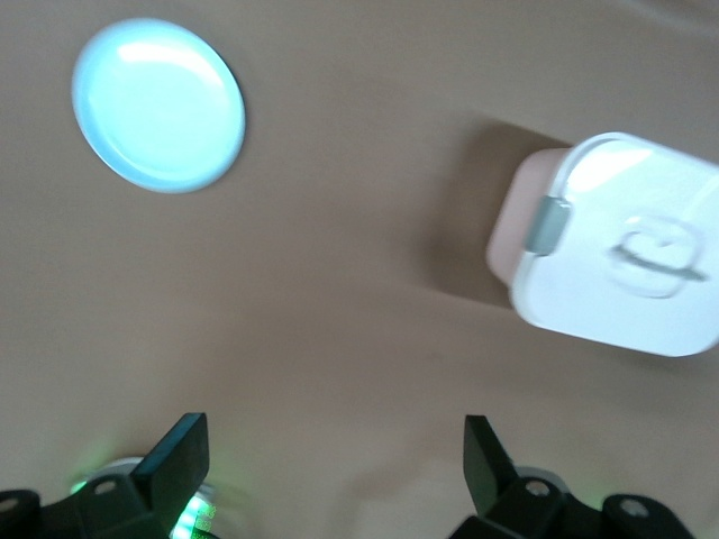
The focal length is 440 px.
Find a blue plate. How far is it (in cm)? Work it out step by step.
Location: (156, 104)
Edges: (103, 161), (214, 50)
Size in pixels = sqrt((214 - 103)^2 + (161 - 50)^2) = 157 px
Physical size: about 18.5 cm
Depth = focal length * physical size / size in pixels = 440 * 18.5 / 157 = 51.8 cm
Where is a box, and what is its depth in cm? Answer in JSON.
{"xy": [612, 241], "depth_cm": 50.6}
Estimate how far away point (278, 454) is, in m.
0.707
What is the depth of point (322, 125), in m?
0.555
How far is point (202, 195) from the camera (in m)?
0.558
